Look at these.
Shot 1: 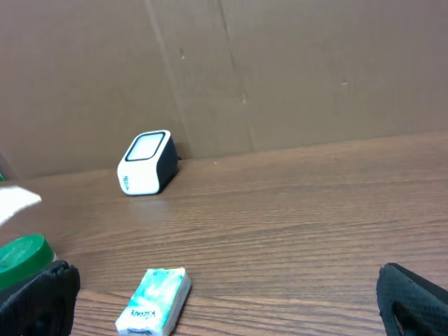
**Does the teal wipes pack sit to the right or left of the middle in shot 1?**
left

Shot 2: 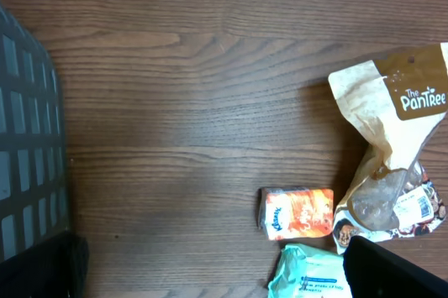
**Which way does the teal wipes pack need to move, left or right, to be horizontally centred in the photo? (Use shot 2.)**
left

